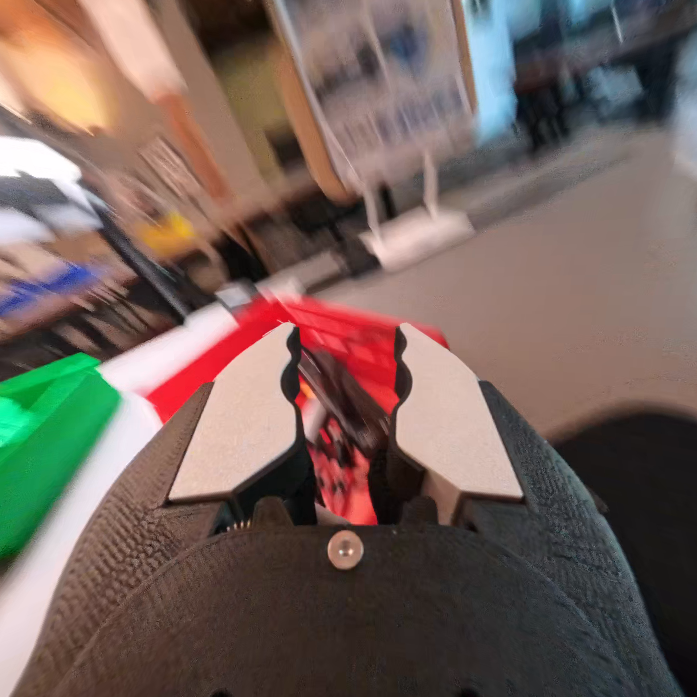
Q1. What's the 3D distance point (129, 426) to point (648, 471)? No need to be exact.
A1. Point (129, 426) and point (648, 471) sit about 26 inches from each other.

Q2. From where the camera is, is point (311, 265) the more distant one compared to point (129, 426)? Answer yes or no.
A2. yes

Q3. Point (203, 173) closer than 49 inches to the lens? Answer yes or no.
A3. no

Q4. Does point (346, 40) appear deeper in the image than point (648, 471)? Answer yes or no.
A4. yes

